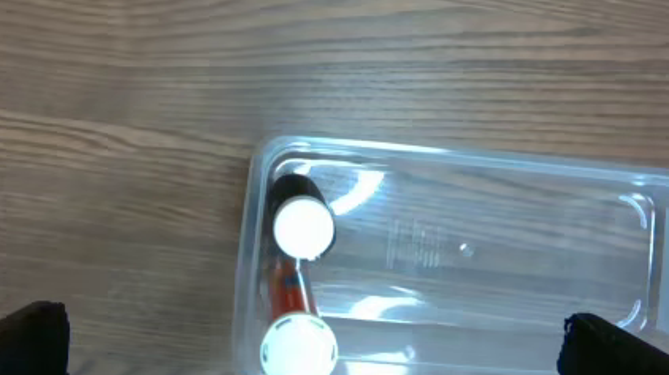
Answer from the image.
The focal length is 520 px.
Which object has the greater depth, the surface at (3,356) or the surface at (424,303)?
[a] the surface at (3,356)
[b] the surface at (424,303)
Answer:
[b]
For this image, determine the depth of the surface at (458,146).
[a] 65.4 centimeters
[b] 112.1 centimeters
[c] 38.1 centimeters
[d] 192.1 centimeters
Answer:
[c]
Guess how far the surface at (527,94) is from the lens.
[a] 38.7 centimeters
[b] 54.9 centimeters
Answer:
[a]
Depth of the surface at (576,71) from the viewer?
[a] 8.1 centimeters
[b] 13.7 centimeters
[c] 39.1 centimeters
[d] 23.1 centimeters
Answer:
[c]
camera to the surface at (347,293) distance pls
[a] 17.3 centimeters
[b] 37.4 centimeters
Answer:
[b]
